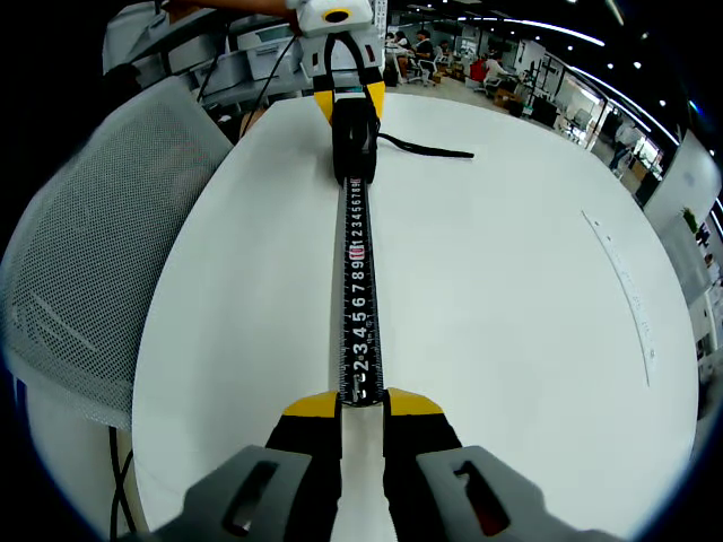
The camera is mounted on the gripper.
In terms of distance to the camera, which is greater: the spot at pixel (464, 339) or the spot at pixel (260, 148)?
spot at pixel (260, 148)
From this vantage point, how far off is the spot at pixel (368, 448)? Answer in inches. Roughly is fine. Just the number.
5
Would you say the blade seen at (359, 294) is behind the spot at pixel (412, 223), depth-wise, from the camera's view? Write 1 for yes and 0 for no.
0
